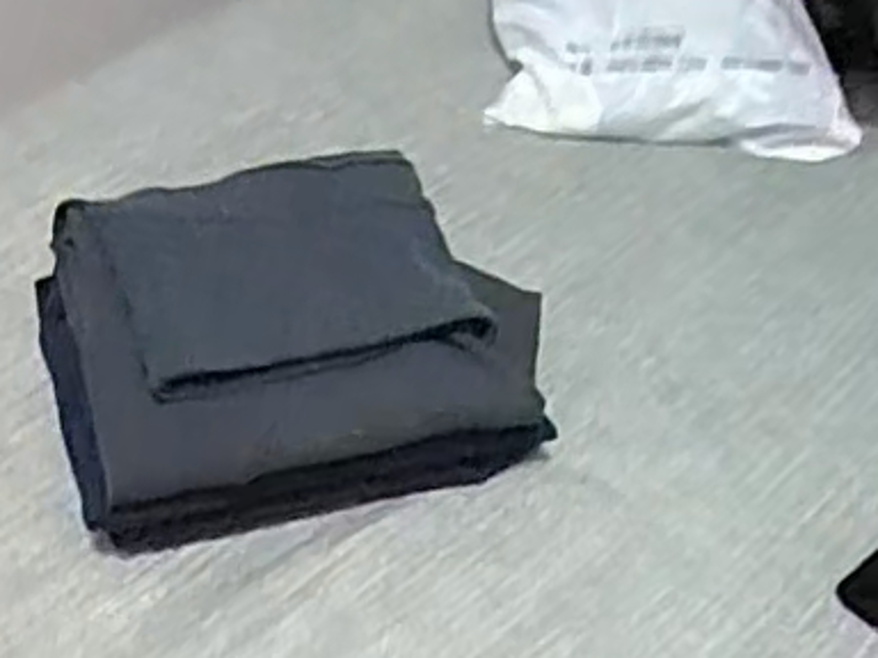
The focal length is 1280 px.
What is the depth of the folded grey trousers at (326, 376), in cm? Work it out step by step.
Opposite edges: (54, 393), (540, 298)
Actual size ≈ 23.6 cm
Apparent size = √((540 − 54)² + (393 − 298)²) = 495 px
Distance from the camera = focal length × actual size / apparent size = 1280 × 23.6 / 495 = 61.0 cm
